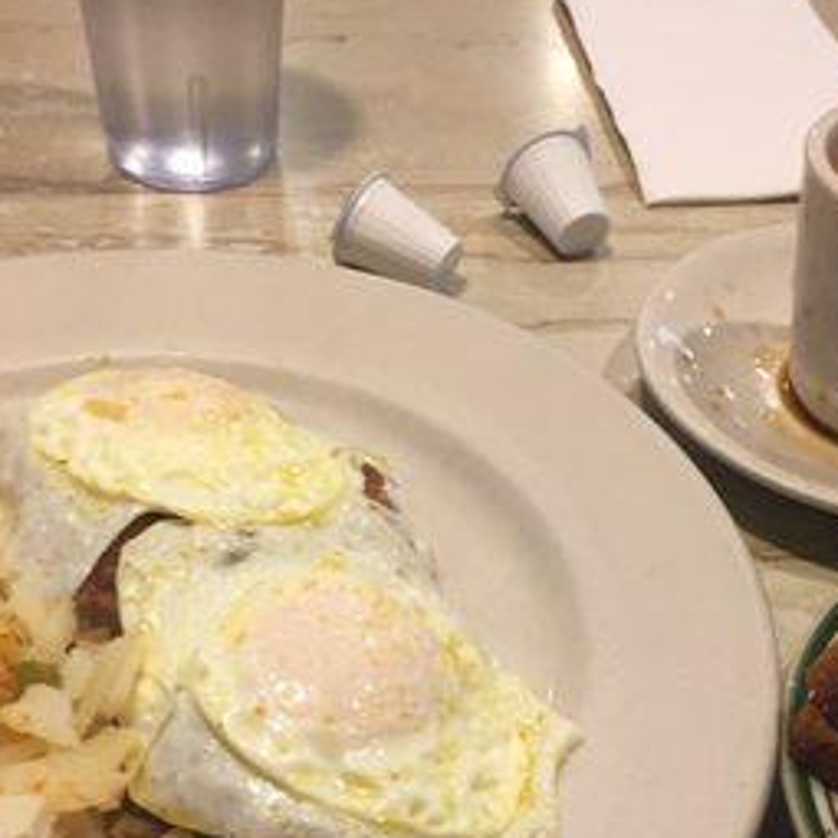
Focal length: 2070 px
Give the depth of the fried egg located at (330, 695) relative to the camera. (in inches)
I'd estimate 17.1 in.
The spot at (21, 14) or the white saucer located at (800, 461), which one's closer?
The white saucer located at (800, 461), by the look of it.
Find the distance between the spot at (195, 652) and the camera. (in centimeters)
Around 43.9 cm.
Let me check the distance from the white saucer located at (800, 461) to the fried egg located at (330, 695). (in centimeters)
Just about 15.9 cm.
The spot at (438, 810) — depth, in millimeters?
About 426 mm from the camera.
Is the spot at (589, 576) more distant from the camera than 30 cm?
Yes
